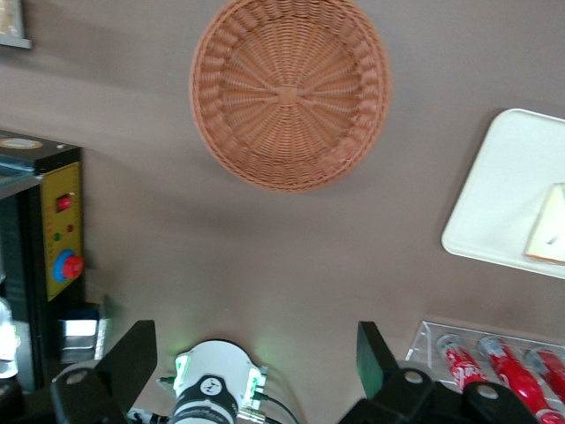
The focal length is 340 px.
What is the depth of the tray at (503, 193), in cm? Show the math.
True span ≈ 27.3 cm
Opposite edges: (501, 264), (536, 113)
Span in the image = √((536 − 501)² + (264 − 113)²) = 155 px
Distance = focal length × true span ÷ span in the image = 340 × 27.3 ÷ 155 = 59.9 cm
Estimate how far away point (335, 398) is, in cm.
79.4
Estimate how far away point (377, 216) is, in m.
0.622
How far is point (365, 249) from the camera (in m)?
0.647
